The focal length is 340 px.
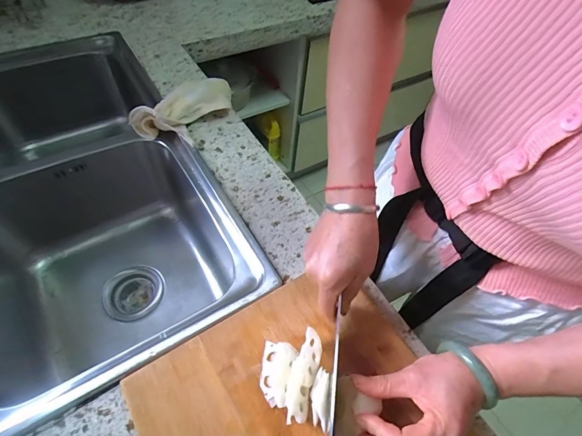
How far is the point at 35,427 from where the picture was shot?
0.347 metres

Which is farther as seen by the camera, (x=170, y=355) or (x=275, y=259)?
(x=275, y=259)

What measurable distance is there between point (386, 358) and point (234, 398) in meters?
0.176

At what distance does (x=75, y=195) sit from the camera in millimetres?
621

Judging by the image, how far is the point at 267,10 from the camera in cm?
92.8

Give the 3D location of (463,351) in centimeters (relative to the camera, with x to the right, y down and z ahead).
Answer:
(16.7, 13.0, 32.6)

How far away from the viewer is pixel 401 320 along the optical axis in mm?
447

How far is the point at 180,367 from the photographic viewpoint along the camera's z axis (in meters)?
0.372

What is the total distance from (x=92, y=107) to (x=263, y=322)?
77.4cm

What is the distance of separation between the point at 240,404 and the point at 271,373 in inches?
1.70

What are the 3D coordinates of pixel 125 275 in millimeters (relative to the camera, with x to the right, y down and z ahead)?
(-329, 115, 670)

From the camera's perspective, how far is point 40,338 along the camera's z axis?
0.566 meters

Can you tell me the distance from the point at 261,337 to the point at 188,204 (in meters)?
0.447

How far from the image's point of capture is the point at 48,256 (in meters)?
0.641

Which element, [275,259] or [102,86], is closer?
[275,259]

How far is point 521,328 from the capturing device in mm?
391

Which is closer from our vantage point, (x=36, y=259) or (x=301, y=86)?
(x=36, y=259)

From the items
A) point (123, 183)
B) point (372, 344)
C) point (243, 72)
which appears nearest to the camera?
point (372, 344)

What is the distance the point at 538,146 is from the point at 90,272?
75.4 cm

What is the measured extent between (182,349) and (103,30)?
2.565ft

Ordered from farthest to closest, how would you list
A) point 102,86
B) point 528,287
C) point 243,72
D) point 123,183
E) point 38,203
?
point 243,72 → point 102,86 → point 123,183 → point 38,203 → point 528,287

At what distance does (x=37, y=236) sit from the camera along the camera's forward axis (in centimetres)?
61.4

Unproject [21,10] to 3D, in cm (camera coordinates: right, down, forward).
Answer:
(-61.4, -47.4, 76.7)
